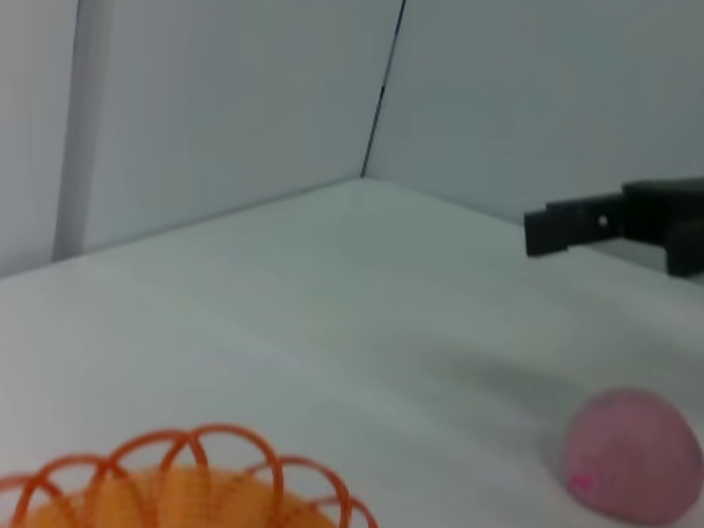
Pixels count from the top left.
<question>Verify: the peach seen at (633, 457) has smaller depth from the camera than the surface at (105, 150).</question>
<answer>yes</answer>
<question>Verify: the surface at (457, 313) has smaller depth from the camera than the surface at (473, 132).</question>
<answer>yes</answer>
<question>Verify: the surface at (571, 523) has smaller depth from the camera than the surface at (191, 224).</question>
<answer>yes</answer>
<question>the depth at the surface at (533, 437) in cm?</question>
<answer>54.2 cm or so.</answer>
<question>Give me the depth of the surface at (641, 507). [cm]</question>
<answer>I'd estimate 47.5 cm.</answer>
